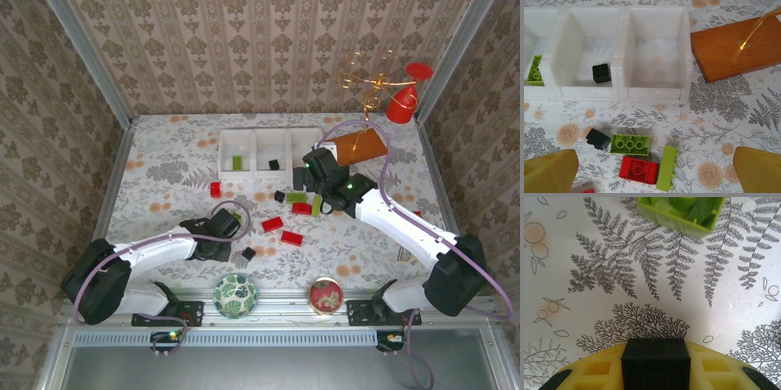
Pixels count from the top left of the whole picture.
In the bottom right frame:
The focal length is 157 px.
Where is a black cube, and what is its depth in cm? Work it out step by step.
Position in the image: (655, 358)
Endpoints: (621, 364), (690, 364)
Size in the image = 690 - 621 = 69 px
Physical size ≈ 3.2 cm
Depth = focal length × physical size / size in the image = 157 × 3.2 / 69 = 7.3 cm
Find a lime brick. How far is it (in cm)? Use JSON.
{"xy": [680, 213], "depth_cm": 7.7}
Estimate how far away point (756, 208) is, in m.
0.079
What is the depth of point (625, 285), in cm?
9.0
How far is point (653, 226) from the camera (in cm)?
8.3
